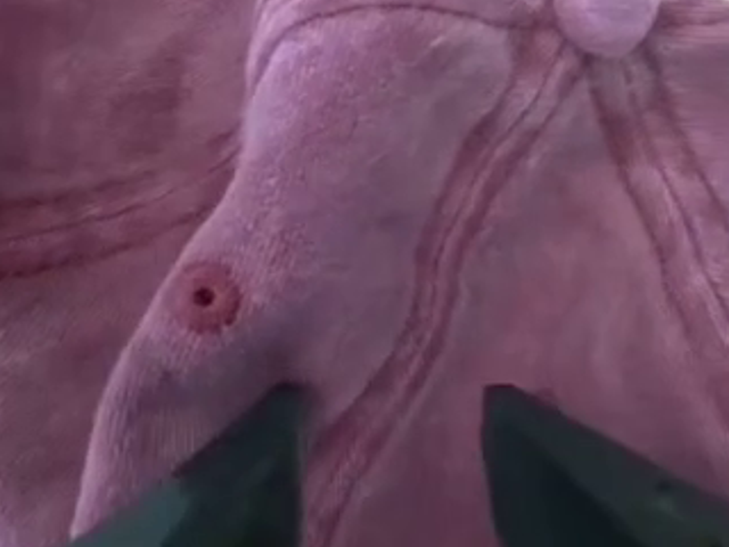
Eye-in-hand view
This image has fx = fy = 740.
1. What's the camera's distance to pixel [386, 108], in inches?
Around 3.6 in.
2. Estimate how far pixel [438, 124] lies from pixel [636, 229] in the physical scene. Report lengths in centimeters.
Around 3.1 cm.
